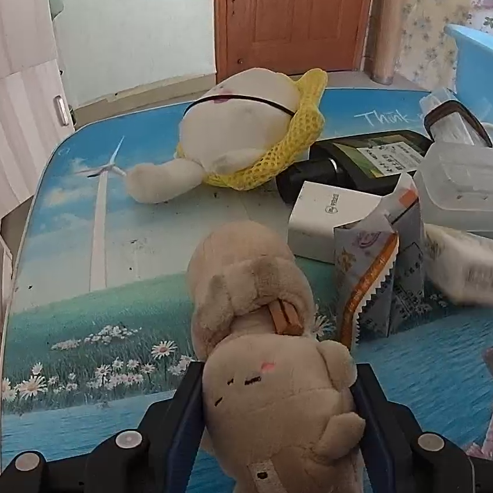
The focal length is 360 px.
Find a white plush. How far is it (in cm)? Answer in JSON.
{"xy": [221, 135], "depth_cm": 17.3}
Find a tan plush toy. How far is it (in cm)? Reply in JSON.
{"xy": [286, 429], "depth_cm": 8.6}
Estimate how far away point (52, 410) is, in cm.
12.6
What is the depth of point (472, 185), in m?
0.142
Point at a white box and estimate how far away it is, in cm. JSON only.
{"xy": [321, 206], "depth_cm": 17.2}
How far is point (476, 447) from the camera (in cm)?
12.2
